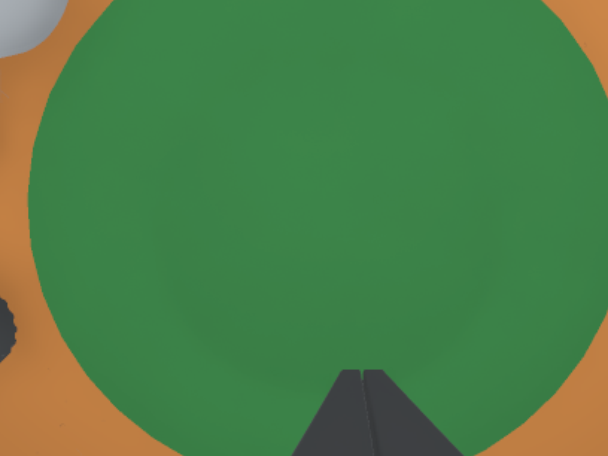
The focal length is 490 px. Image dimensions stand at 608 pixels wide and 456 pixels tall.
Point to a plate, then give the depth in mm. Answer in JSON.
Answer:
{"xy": [325, 203], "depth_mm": 195}

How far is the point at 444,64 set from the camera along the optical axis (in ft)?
0.56

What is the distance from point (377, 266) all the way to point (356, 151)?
49 millimetres

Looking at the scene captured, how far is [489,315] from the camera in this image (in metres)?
0.20

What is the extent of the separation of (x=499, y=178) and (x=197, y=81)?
0.415 feet

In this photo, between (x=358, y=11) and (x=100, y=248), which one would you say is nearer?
(x=358, y=11)

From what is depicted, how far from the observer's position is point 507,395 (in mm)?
207

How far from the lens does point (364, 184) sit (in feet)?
0.63

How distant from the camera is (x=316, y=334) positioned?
213 mm

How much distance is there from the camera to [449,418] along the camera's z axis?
215 millimetres

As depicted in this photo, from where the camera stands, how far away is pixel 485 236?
0.20 m

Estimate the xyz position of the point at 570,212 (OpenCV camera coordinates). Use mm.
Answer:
(110, -7, 181)

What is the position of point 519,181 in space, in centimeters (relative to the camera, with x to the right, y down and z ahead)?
(8.8, -1.9, 18.4)

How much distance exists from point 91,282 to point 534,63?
20.4 cm

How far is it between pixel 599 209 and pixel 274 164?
0.447 feet

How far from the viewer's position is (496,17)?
0.16 meters
